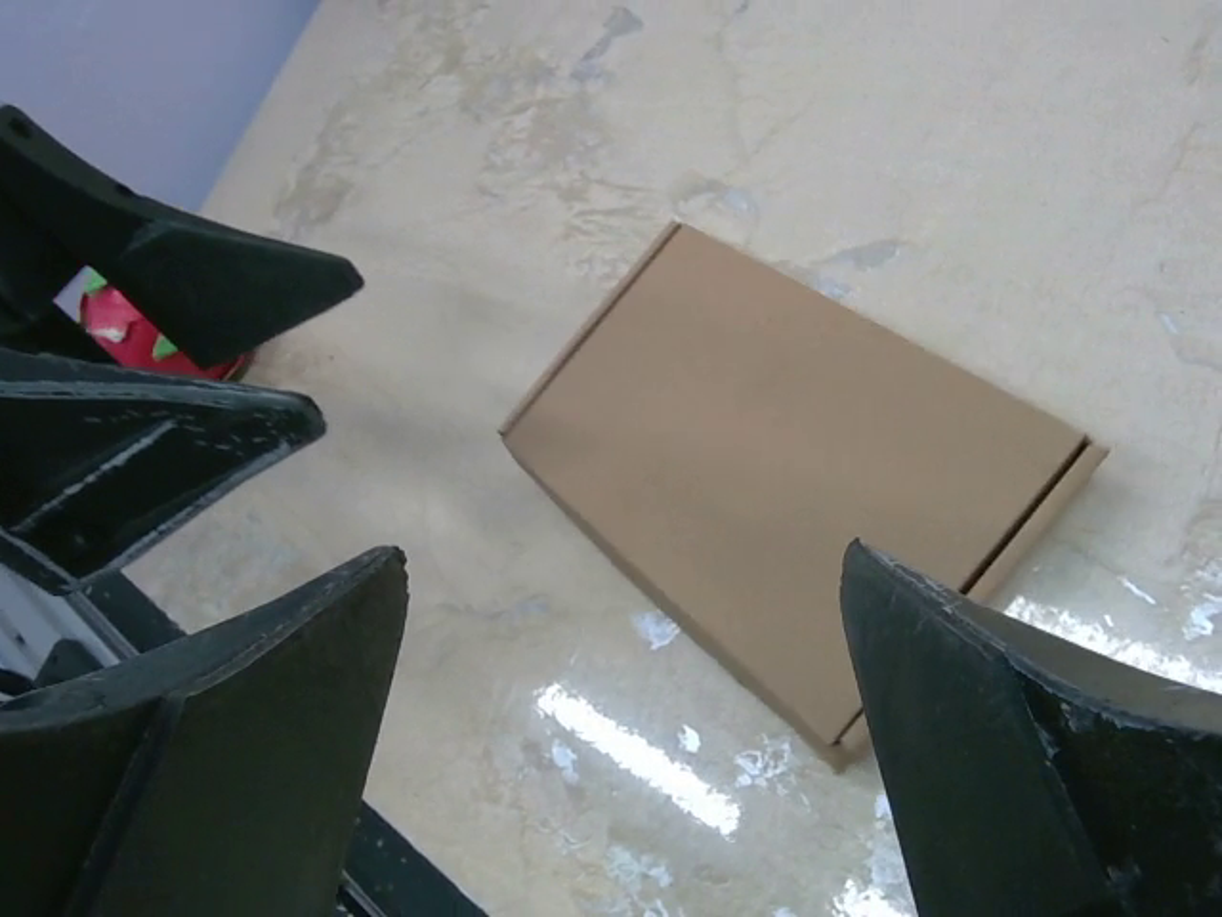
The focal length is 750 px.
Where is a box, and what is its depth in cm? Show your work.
Position in the image: (728, 428)
Edge pixels: (661, 609), (893, 334)
Apparent size = sqrt((893 - 661)^2 + (609 - 334)^2) = 360 px
True size: about 13.8 cm
Depth = focal length * true size / apparent size = 750 * 13.8 / 360 = 28.8 cm
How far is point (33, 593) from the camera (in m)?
0.553
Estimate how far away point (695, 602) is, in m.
0.285
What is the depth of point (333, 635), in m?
0.112
